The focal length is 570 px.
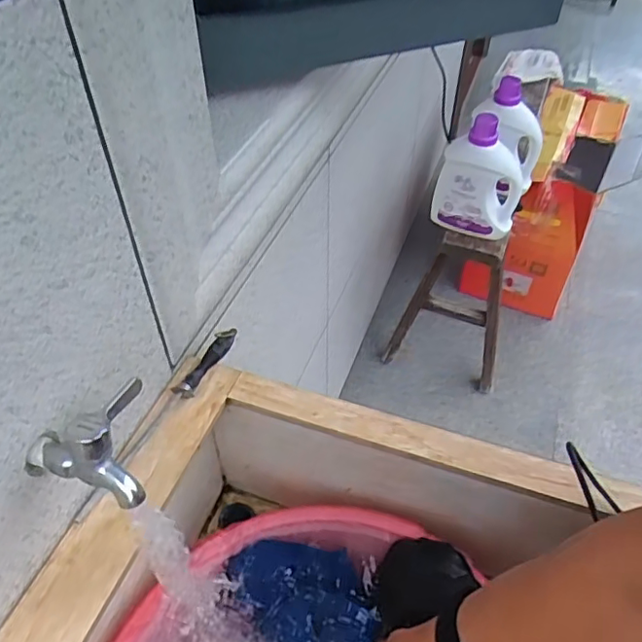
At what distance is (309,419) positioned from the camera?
0.594 meters

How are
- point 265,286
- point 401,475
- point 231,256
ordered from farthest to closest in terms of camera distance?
point 265,286, point 231,256, point 401,475

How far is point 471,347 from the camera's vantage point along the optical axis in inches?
68.21

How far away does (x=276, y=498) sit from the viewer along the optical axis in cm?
74.3

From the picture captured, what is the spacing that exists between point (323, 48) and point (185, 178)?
1.211 feet

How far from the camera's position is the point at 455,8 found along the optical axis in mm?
764

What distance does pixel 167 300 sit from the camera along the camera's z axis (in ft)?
1.862

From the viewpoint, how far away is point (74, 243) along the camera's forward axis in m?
0.427

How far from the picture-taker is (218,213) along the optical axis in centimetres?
61.8

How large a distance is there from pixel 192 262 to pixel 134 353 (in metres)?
0.111

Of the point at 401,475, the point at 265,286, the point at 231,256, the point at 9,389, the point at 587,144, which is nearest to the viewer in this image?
the point at 9,389

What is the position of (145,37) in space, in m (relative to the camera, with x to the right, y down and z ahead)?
(-0.132, -0.213, 0.432)

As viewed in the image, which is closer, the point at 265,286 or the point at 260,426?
the point at 260,426

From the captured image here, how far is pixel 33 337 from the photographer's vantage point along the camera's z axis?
0.414m

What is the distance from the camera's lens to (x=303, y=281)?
3.293 ft

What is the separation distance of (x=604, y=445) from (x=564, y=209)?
646mm

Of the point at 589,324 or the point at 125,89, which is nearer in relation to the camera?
the point at 125,89

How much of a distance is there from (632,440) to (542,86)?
122.5cm

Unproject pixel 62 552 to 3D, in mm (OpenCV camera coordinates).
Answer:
(-221, 199, 493)

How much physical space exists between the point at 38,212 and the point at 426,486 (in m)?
0.441

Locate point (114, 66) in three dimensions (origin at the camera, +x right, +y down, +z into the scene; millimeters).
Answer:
(-145, -178, 403)

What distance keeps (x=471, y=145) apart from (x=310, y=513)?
89.6 centimetres

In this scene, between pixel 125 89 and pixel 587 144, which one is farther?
pixel 587 144
